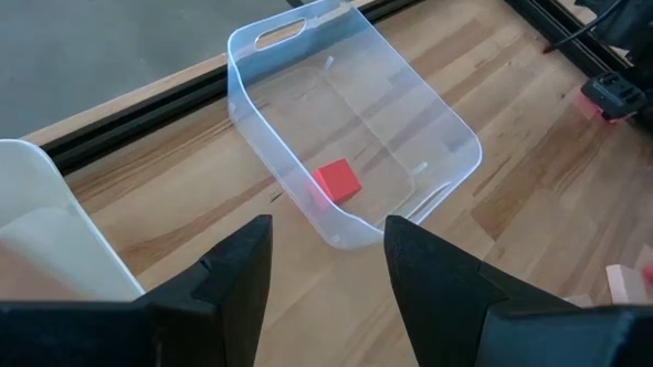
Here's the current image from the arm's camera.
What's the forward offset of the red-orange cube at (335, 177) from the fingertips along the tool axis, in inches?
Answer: roughly 7.3 in
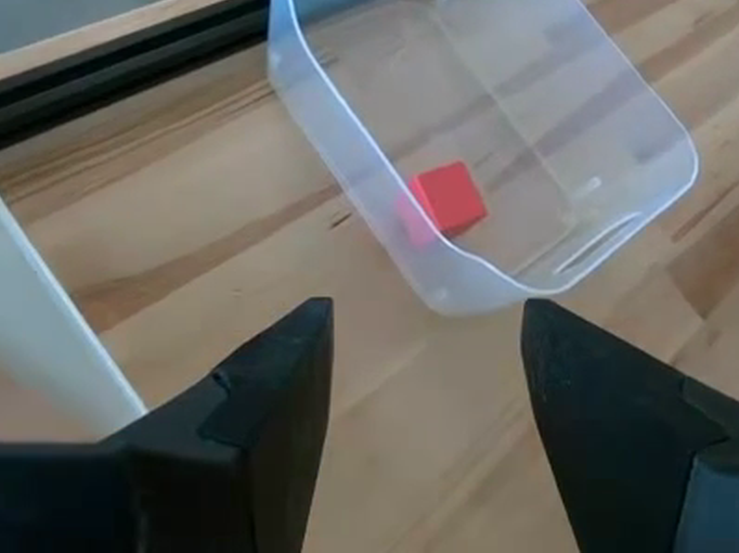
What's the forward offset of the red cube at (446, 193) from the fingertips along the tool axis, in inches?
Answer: roughly 7.3 in
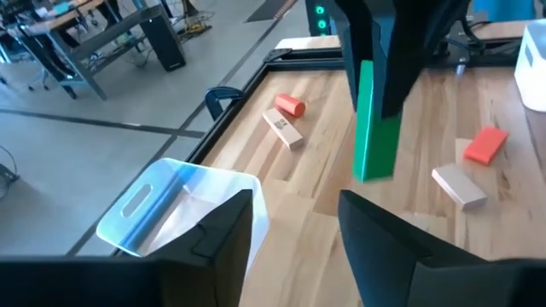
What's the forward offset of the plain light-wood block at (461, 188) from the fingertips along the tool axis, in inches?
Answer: roughly 8.3 in
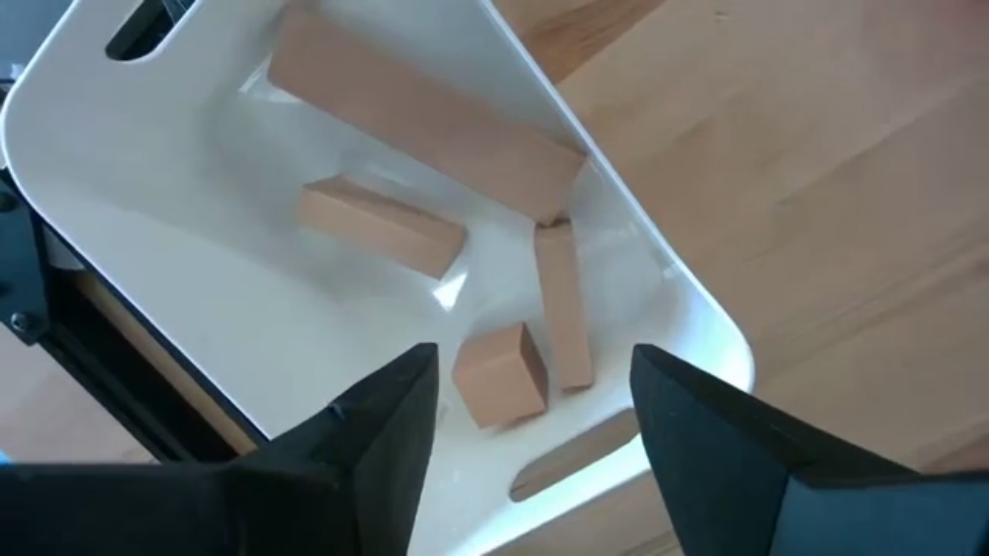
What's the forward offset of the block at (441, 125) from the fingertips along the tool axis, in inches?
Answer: roughly 4.2 in
